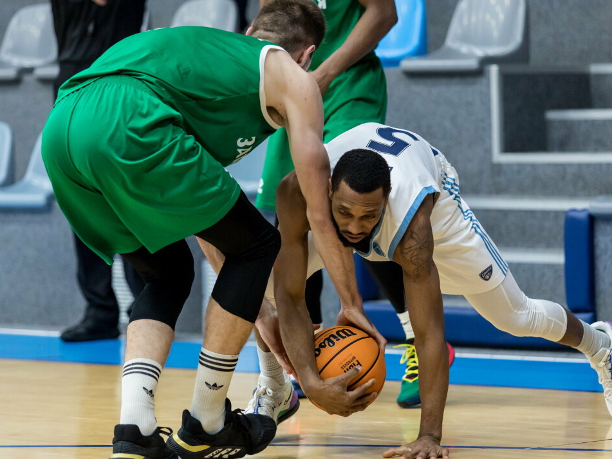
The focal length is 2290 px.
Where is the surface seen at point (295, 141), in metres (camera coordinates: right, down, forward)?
(-0.02, -0.20, 5.31)

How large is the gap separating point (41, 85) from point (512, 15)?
10.2 ft

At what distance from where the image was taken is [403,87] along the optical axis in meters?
11.5

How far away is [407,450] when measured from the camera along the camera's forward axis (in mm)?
5634

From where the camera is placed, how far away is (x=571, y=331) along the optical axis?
22.3ft

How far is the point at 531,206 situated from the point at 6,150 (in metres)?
3.83

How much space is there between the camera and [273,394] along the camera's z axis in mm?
6503

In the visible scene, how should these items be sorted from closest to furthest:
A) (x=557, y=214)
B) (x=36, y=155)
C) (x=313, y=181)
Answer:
1. (x=313, y=181)
2. (x=557, y=214)
3. (x=36, y=155)

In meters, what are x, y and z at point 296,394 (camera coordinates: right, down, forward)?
(-0.03, 0.50, 6.93)

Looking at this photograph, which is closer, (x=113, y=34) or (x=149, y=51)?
(x=149, y=51)

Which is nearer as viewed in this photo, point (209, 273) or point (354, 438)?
point (354, 438)

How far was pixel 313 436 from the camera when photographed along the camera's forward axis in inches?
254

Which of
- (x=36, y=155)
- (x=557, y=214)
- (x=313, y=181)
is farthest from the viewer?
(x=36, y=155)

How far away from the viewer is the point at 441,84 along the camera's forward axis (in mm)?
11376

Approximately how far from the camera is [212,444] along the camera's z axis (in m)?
5.56

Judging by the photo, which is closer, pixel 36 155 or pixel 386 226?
pixel 386 226

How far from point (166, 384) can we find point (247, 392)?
16.6 inches

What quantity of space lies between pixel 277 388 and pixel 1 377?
2635 mm

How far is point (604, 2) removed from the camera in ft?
42.2

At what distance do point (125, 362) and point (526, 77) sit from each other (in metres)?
6.93

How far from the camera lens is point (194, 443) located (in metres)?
5.53

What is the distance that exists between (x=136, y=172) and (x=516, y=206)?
6085 mm

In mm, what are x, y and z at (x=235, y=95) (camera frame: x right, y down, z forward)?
(-164, -313, 5361)
